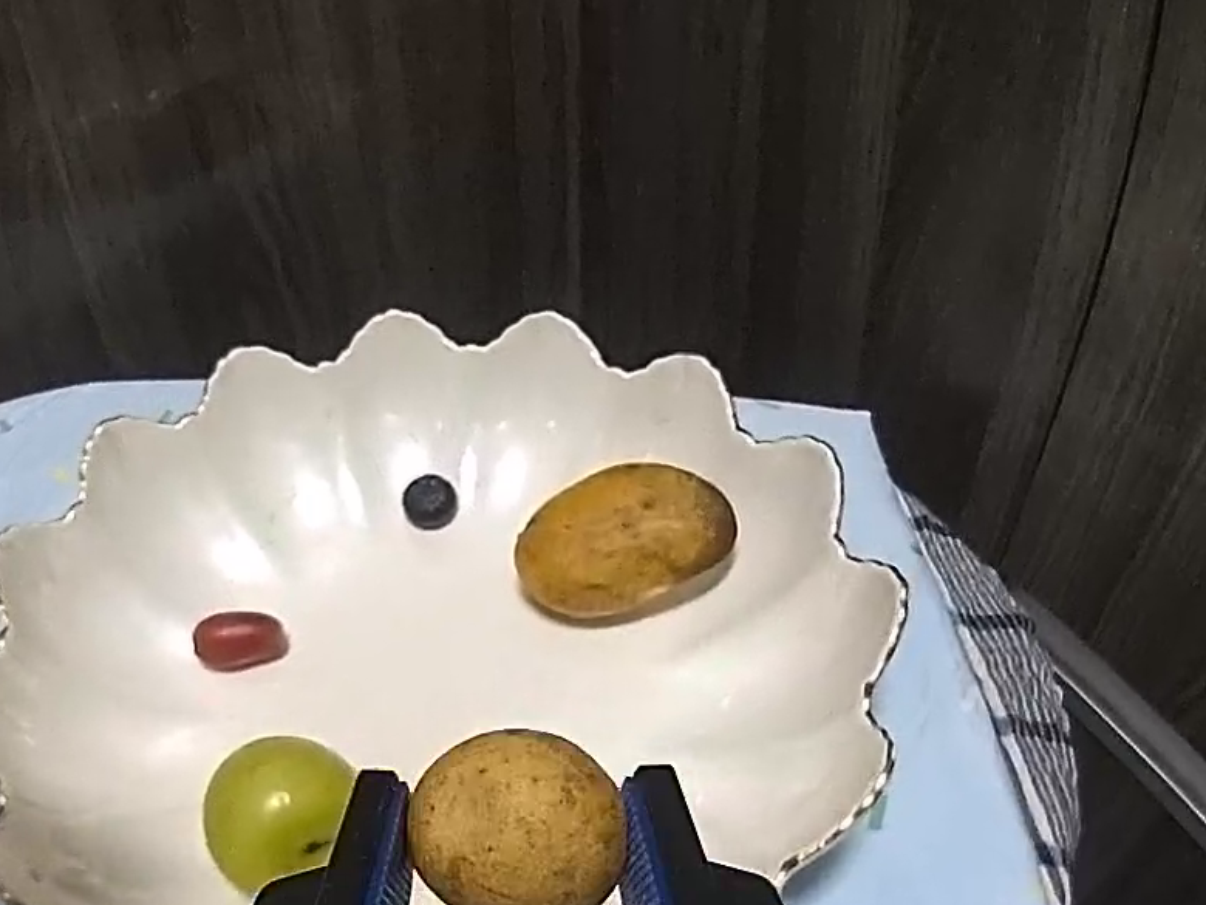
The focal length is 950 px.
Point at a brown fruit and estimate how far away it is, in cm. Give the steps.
Pixel: (518, 831)
Edge pixels: (407, 831), (623, 831)
Size in the image = 623 - 407 = 216 px
Actual size ~ 2.6 cm
Distance = focal length * actual size / size in the image = 950 * 2.6 / 216 = 11.4 cm
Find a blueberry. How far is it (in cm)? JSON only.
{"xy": [424, 503], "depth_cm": 36.9}
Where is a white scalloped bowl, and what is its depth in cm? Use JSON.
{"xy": [262, 503], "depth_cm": 36.6}
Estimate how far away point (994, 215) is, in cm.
34.0
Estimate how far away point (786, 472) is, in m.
0.311
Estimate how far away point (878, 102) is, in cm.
36.8
